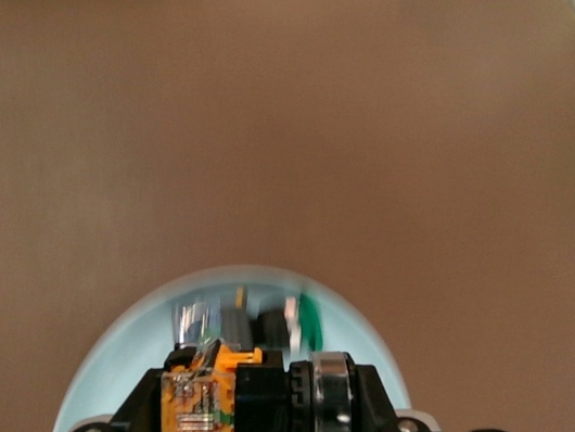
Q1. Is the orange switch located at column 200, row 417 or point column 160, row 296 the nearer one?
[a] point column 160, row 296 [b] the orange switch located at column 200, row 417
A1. [b]

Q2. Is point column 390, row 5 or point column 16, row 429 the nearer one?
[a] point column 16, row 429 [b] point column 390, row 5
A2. [a]

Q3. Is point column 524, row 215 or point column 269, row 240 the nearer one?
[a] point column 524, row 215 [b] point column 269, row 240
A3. [b]

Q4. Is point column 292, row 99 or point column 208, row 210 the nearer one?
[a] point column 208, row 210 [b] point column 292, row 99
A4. [a]

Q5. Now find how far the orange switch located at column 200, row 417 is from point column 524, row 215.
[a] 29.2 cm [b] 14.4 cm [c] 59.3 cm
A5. [a]

